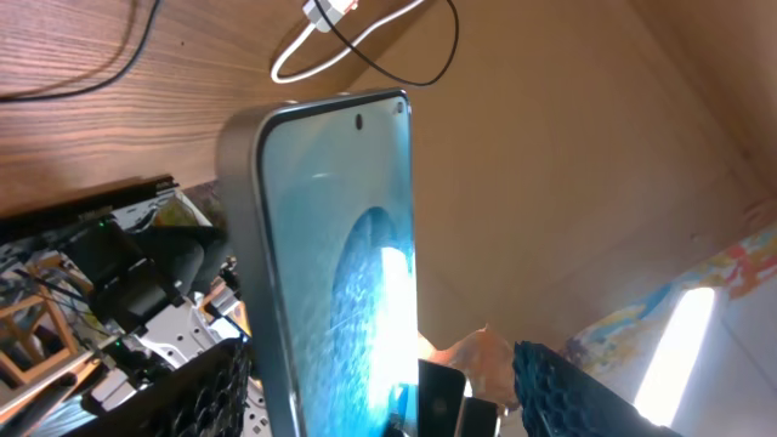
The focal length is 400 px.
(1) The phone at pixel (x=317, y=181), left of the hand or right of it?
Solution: Left, I think.
